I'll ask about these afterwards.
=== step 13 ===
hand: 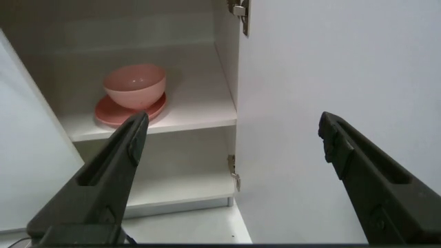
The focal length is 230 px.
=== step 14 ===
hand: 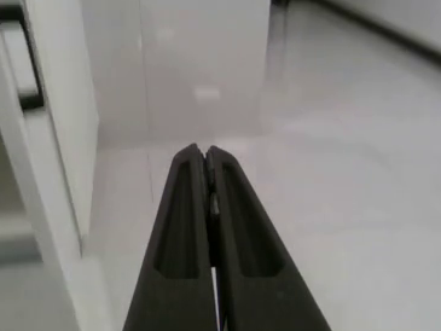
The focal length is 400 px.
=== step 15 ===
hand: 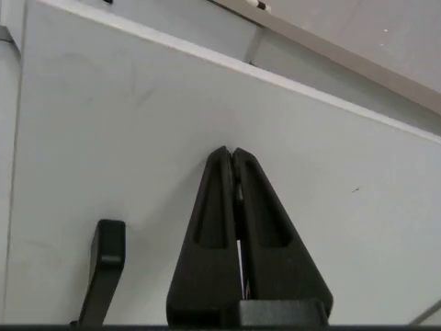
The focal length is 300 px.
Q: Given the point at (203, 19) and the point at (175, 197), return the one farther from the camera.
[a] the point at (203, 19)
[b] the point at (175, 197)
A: [a] the point at (203, 19)
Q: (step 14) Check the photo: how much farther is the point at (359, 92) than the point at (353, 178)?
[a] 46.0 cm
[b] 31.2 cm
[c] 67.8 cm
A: [a] 46.0 cm
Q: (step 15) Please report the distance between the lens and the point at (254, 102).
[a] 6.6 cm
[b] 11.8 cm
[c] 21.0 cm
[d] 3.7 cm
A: [b] 11.8 cm
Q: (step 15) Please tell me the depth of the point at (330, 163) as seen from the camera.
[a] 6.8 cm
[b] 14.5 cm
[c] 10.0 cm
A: [b] 14.5 cm
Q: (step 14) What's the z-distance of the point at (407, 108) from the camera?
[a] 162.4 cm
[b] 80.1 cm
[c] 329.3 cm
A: [a] 162.4 cm
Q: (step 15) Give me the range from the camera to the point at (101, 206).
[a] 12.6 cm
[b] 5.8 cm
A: [a] 12.6 cm
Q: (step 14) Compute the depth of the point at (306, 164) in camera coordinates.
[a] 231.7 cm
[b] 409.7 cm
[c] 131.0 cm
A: [c] 131.0 cm
